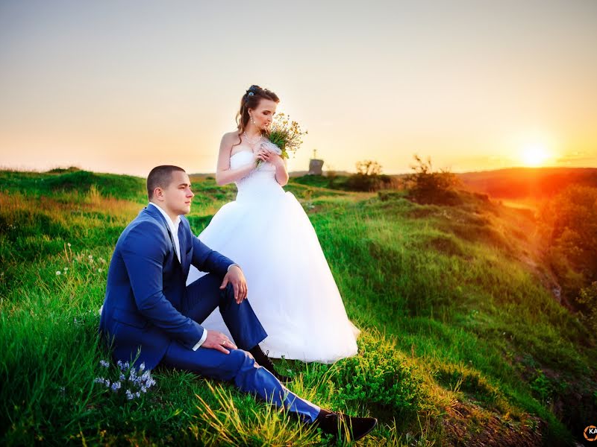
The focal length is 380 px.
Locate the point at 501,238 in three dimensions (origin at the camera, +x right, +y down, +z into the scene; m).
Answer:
(8.00, 0.60, 15.12)

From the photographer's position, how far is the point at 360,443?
359 cm

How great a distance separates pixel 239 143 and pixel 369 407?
4011 millimetres

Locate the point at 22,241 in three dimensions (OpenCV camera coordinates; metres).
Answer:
(-5.48, 0.36, 7.60)

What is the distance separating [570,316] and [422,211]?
6.30 meters

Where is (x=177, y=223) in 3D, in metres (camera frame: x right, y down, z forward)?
(-1.19, 0.00, 3.78)

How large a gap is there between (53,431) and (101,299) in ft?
9.70

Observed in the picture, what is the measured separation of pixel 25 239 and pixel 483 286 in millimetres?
11243

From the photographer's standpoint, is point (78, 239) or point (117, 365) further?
point (78, 239)

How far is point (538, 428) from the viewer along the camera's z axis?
6574 millimetres

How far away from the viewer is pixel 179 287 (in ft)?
12.4

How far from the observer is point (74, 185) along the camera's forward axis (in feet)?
53.7

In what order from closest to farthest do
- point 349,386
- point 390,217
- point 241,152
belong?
point 349,386, point 241,152, point 390,217

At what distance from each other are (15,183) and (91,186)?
3021mm

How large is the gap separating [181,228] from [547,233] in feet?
70.7

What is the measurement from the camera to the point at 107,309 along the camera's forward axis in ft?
11.2

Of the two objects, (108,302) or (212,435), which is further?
(108,302)

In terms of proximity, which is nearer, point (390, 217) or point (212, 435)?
point (212, 435)

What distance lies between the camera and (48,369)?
3045 millimetres

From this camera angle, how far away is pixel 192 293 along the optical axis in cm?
390

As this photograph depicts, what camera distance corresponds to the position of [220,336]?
3476 millimetres

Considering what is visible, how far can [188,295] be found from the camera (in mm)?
3876

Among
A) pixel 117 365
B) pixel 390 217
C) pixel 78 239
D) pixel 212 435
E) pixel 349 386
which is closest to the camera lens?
pixel 212 435
